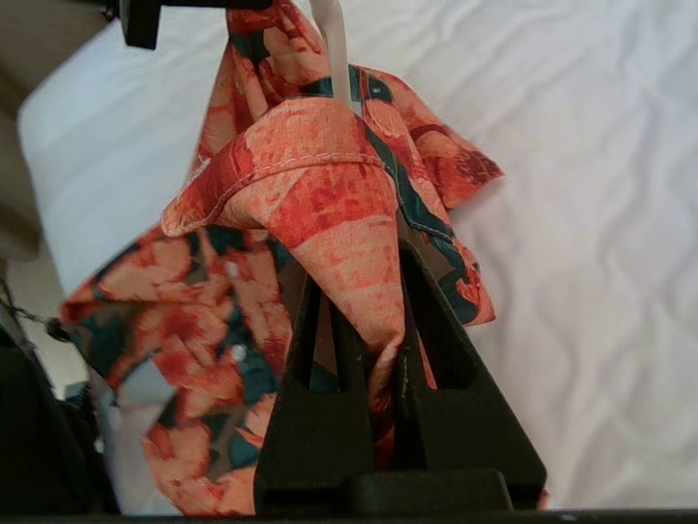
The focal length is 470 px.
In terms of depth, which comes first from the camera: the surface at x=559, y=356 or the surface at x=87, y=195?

the surface at x=559, y=356

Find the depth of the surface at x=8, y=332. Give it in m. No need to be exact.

approx. 0.47 m

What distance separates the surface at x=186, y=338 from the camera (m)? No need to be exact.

approx. 0.41 m

